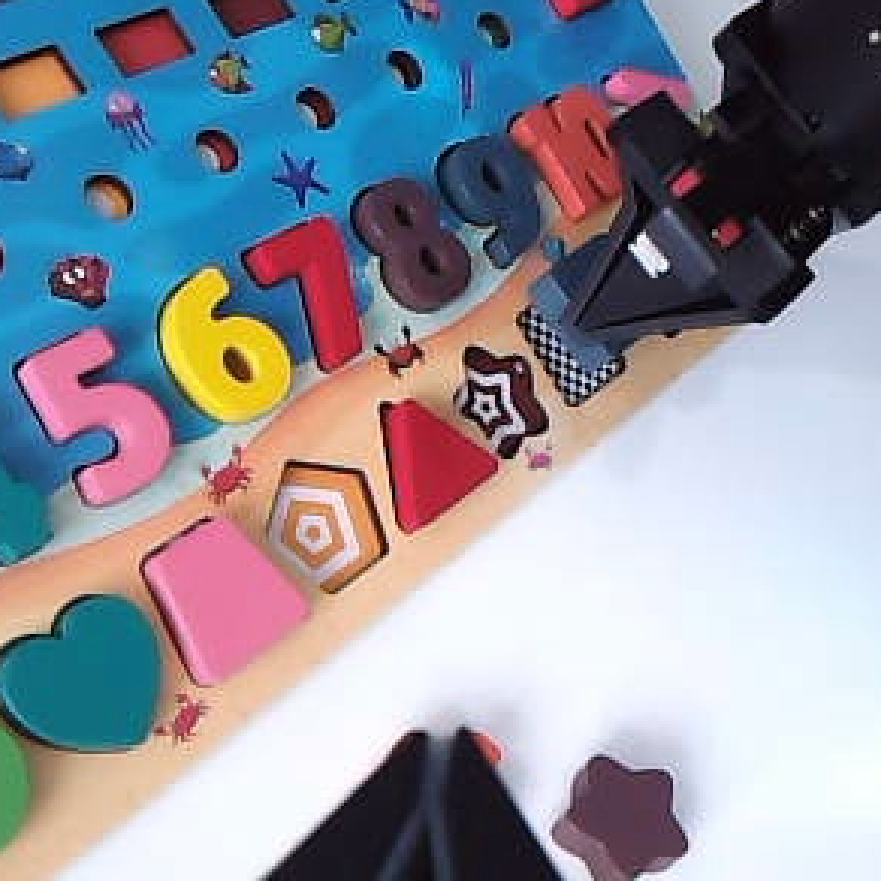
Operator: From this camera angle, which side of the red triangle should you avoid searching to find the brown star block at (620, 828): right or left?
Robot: left
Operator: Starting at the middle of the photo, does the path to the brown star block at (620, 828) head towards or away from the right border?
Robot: towards
